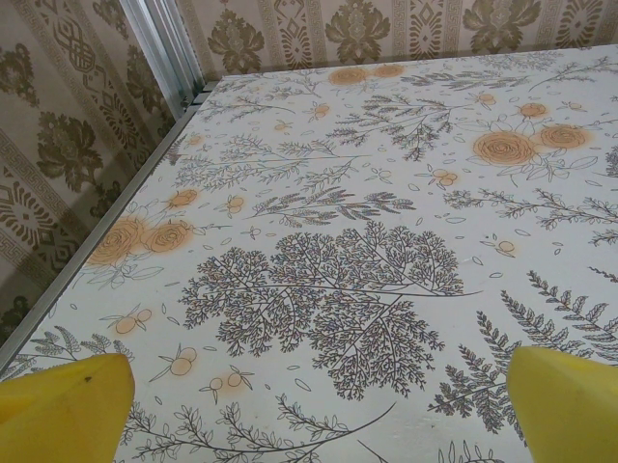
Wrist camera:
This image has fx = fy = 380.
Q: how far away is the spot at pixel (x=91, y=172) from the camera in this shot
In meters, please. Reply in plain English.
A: From the viewpoint of this photo, the spot at pixel (x=91, y=172) is 0.357 m away.
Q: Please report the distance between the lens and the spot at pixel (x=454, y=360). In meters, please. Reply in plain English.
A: The depth of the spot at pixel (x=454, y=360) is 0.168 m.
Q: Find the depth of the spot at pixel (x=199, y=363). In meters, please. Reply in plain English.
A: In camera coordinates, the spot at pixel (x=199, y=363) has a depth of 0.188 m.
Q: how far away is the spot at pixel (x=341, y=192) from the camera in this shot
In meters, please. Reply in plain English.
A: Relative to the camera, the spot at pixel (x=341, y=192) sits at a depth of 0.260 m.
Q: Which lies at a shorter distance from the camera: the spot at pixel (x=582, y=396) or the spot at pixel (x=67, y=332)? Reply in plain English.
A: Comparing the spot at pixel (x=582, y=396) with the spot at pixel (x=67, y=332), the nearer to the camera is the spot at pixel (x=582, y=396).
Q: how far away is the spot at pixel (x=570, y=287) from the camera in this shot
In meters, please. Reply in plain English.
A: The spot at pixel (x=570, y=287) is at a depth of 0.182 m.
